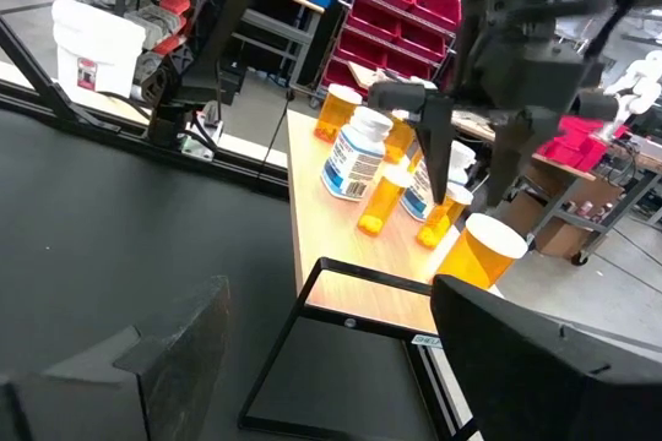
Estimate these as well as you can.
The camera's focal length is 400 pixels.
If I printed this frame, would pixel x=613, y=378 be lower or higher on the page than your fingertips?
Lower
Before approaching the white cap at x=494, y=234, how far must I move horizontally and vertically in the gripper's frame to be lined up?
Right by 141 millimeters, down by 56 millimeters
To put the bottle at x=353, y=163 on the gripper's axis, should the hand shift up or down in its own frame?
Down
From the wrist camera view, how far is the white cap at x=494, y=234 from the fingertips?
233 millimeters
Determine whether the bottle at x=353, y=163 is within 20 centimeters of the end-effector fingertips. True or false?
False
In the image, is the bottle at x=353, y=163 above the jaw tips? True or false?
True
